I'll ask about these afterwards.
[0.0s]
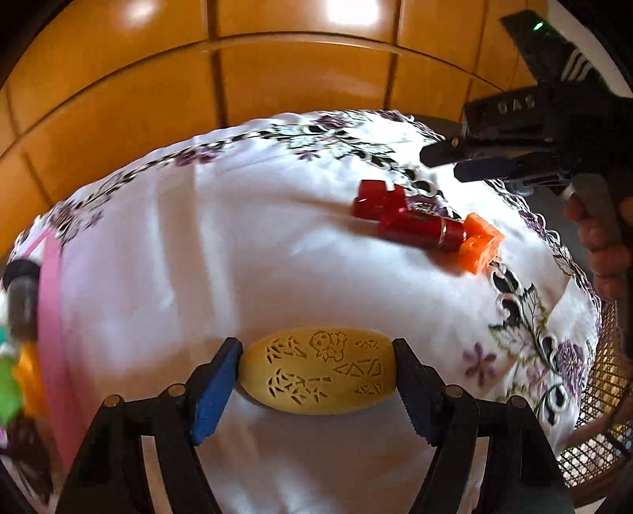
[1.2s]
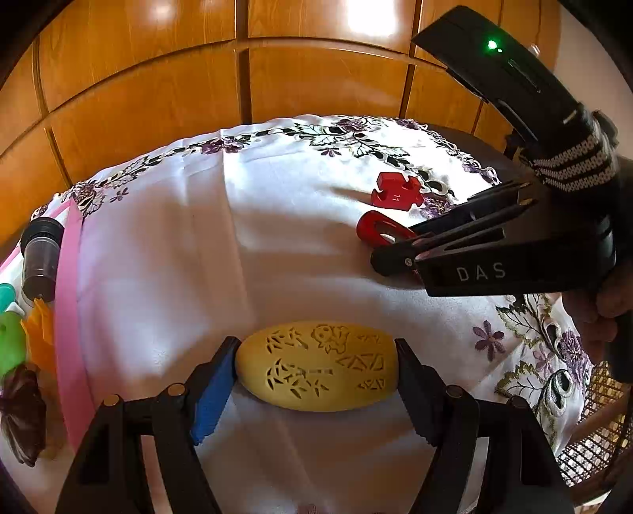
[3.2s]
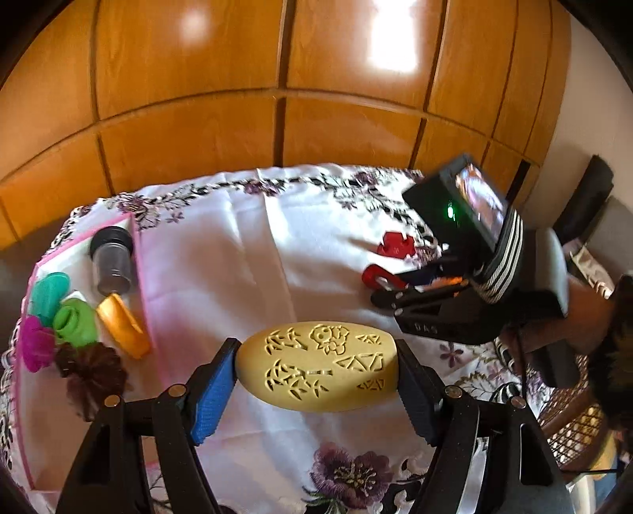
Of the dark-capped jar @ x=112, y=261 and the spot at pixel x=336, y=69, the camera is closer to the dark-capped jar @ x=112, y=261.
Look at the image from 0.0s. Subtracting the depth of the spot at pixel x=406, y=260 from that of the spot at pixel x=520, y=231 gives 3.6 cm.
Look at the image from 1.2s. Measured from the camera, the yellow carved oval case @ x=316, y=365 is 9.3 cm away.
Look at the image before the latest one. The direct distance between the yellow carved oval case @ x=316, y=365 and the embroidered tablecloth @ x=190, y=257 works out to 11.6 cm.
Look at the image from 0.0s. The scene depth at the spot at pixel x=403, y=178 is 23.9 cm.
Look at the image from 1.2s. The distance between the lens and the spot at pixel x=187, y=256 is 15.3 cm.
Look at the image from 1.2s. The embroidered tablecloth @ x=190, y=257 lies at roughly 15.2 cm from the camera.
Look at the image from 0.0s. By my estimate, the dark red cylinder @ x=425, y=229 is 16.3 cm from the camera.
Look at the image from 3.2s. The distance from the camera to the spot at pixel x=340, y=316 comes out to 21.9 cm.
